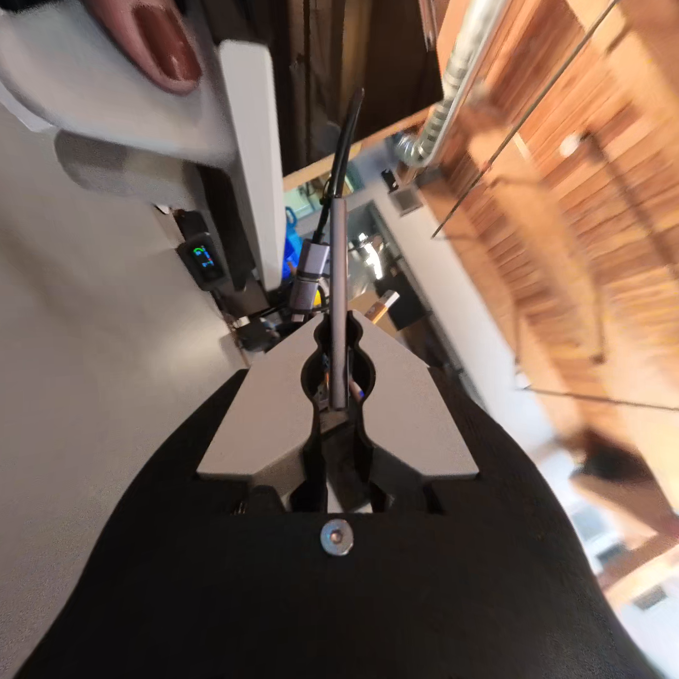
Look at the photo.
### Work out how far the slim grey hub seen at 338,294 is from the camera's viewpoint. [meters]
I'd say 0.135 meters.

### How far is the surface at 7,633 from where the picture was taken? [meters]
About 0.088 meters.

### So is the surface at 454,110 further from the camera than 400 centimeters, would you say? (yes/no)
no

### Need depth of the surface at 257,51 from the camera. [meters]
Somewhere near 0.074 meters.

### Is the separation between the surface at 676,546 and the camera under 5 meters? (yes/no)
yes

